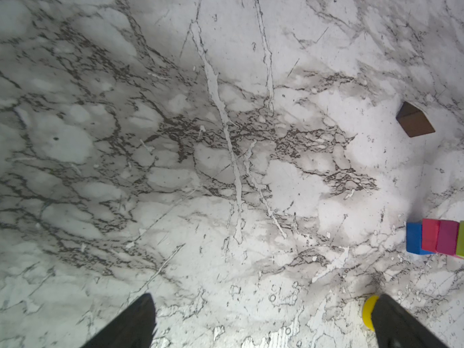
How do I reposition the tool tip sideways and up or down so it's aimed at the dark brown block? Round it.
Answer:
6 in to the right and 1 in up in the gripper's frame.
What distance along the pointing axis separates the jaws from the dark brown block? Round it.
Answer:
Still 7 in.
